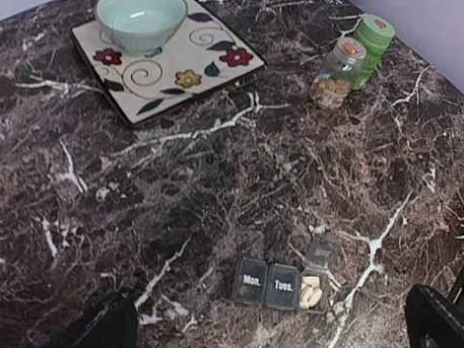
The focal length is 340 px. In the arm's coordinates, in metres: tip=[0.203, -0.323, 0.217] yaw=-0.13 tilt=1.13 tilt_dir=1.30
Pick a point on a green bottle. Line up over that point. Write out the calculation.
Green bottle: at (374, 33)
Going straight down, the gripper lands at: (207, 347)
Error right in the picture ≈ 0.173 m
Error up in the picture ≈ 0.346 m
Picture right, in the arm's axes = (cos(yaw), sin(yaw)) = (cos(-0.13), sin(-0.13)) = (0.992, -0.130)
Picture up, in the arm's axes = (-sin(yaw), cos(yaw)) = (0.130, 0.992)
Move = error right × picture right + error up × picture up = 0.173 × (0.992, -0.130) + 0.346 × (0.130, 0.992) = (0.217, 0.321) m
Target = tip + move = (0.203, -0.323) + (0.217, 0.321) = (0.420, -0.002) m
Length of the move = √(0.217² + 0.321²) = 0.387 m
Lined up to begin with (within 0.02 m)? 0.387 ≥ 0.02, so no
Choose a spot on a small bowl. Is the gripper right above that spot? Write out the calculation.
Small bowl: at (138, 16)
Going straight down, the gripper lands at: (207, 347)
Error right in the picture ≈ -0.135 m
Error up in the picture ≈ 0.370 m
Picture right, in the arm's axes = (cos(yaw), sin(yaw)) = (cos(-0.13), sin(-0.13)) = (0.992, -0.130)
Picture up, in the arm's axes = (-sin(yaw), cos(yaw)) = (0.130, 0.992)
Move = error right × picture right + error up × picture up = -0.135 × (0.992, -0.130) + 0.370 × (0.130, 0.992) = (-0.086, 0.385) m
Target = tip + move = (0.203, -0.323) + (-0.086, 0.385) = (0.117, 0.062) m
Length of the move = √((-0.086)² + 0.385²) = 0.394 m
Lined up (within 0.02 m)? 0.394 ≥ 0.02, so no
